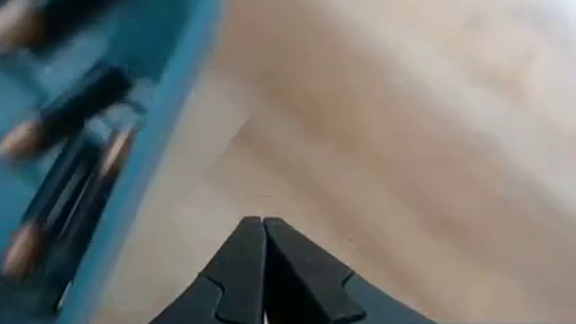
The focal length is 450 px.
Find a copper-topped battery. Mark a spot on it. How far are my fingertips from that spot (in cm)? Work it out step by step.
Where the fingertips would meet: at (268, 236), depth ~ 10.9 cm
Copper-topped battery: at (101, 88), depth ~ 14.1 cm
Forward = object depth - fingertip depth = 14.1 - 10.9 = 3.2 cm
Right of the fingertips ~ -4.9 cm
Down from the fingertips ~ -4.1 cm
Total distance = sqrt(forward**2 + right**2 + down**2) = sqrt(3.2**2 + (-4.9)**2 + (-4.1)**2) = 7.1 cm
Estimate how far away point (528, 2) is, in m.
0.130
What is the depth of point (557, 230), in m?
0.130
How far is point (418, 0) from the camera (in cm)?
13.2
